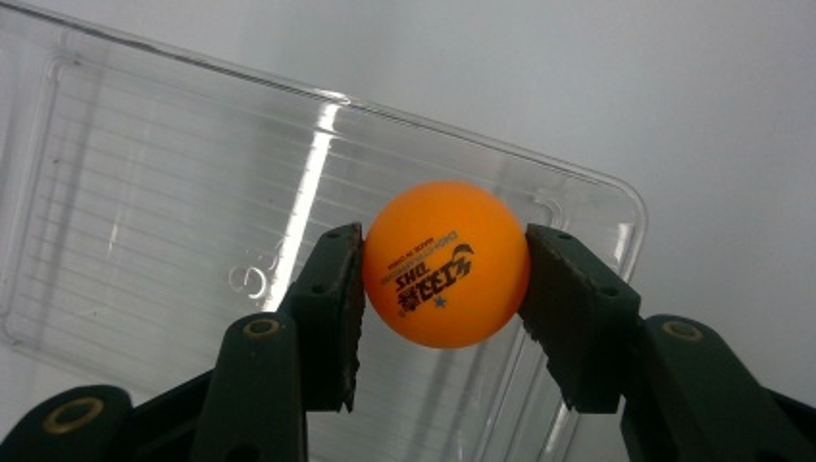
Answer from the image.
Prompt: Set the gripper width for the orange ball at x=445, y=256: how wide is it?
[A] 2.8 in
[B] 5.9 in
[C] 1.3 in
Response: C

